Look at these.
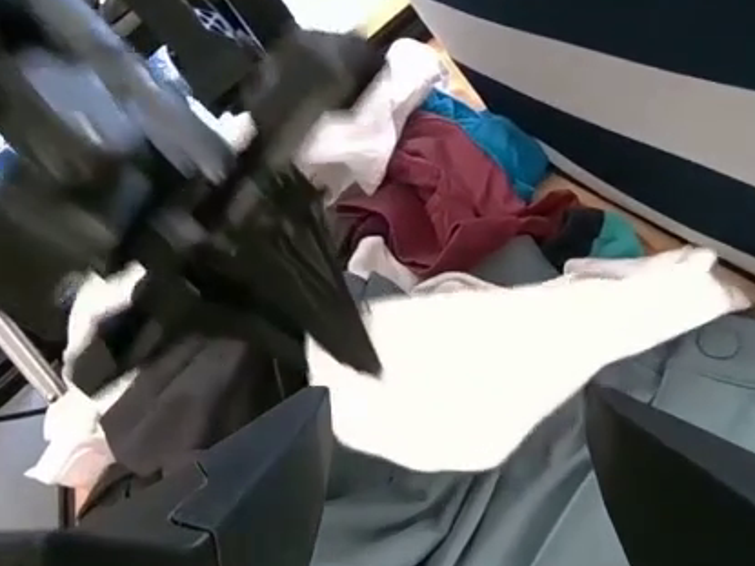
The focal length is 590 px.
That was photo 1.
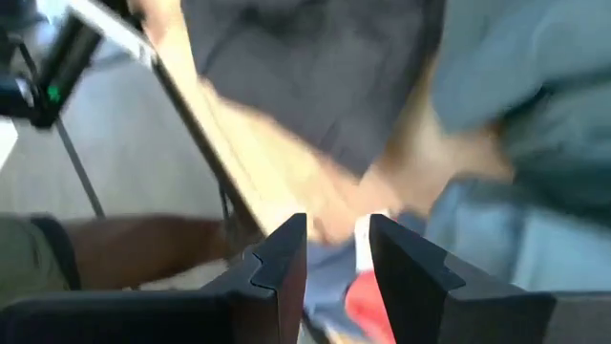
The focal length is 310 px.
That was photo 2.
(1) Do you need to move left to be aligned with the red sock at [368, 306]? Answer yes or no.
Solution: No
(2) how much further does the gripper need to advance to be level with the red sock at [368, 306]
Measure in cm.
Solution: Around 10.6 cm
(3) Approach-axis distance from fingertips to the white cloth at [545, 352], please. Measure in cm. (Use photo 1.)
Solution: Around 16.4 cm
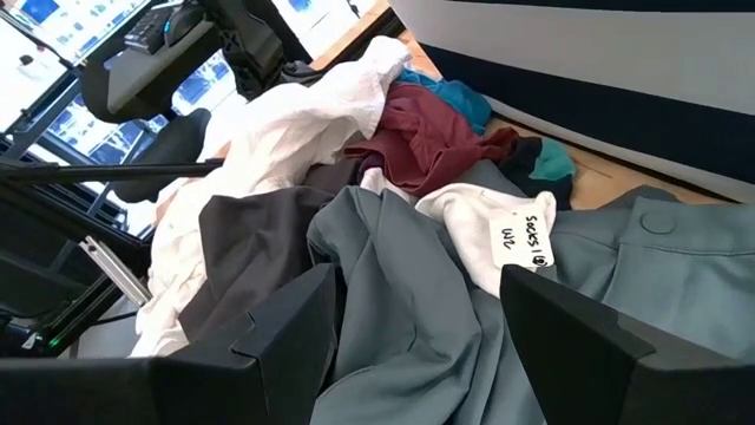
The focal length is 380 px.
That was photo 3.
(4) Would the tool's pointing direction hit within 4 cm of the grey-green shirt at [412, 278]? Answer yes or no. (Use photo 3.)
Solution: No
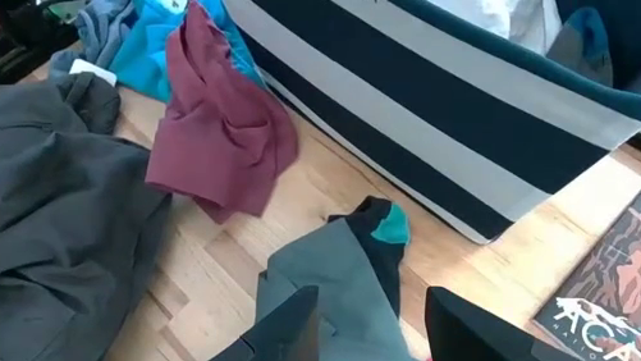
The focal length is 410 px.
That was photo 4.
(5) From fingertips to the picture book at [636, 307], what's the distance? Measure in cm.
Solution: Around 38.9 cm
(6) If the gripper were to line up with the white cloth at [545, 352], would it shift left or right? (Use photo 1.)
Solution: Right
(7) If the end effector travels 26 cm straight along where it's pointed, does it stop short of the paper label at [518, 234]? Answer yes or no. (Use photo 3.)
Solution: No
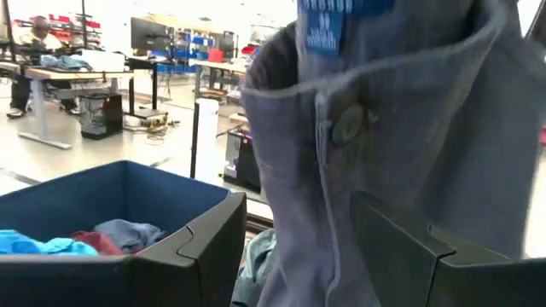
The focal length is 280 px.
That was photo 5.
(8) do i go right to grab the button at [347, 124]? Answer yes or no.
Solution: Yes
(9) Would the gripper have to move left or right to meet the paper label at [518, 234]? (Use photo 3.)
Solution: Right
